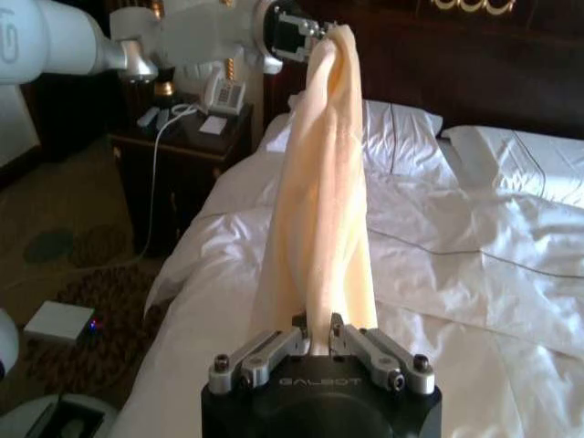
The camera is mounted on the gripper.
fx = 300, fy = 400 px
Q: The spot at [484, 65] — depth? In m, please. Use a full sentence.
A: Seen from the camera, the spot at [484, 65] lies at a depth of 1.384 meters.
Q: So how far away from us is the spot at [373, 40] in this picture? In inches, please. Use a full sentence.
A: In camera coordinates, the spot at [373, 40] has a depth of 56.2 inches.
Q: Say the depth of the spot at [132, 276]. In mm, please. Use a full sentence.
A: The distance from the camera to the spot at [132, 276] is 1532 millimeters.
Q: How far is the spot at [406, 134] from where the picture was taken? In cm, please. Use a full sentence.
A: The range from the camera to the spot at [406, 134] is 124.3 centimeters.
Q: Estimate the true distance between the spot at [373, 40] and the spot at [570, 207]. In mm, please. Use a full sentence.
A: The direct distance between the spot at [373, 40] and the spot at [570, 207] works out to 941 millimeters.
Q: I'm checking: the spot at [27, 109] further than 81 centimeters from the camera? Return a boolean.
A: True
